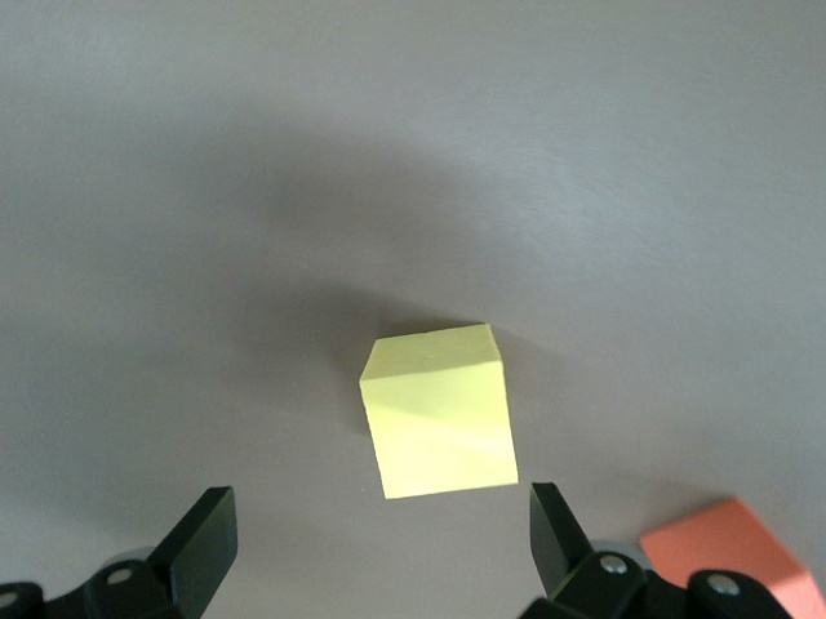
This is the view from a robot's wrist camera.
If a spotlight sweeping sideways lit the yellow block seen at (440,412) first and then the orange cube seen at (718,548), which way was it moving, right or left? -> Right.
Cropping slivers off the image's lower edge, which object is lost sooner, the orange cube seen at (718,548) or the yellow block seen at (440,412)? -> The orange cube.
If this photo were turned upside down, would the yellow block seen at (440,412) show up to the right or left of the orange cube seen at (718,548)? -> Right.
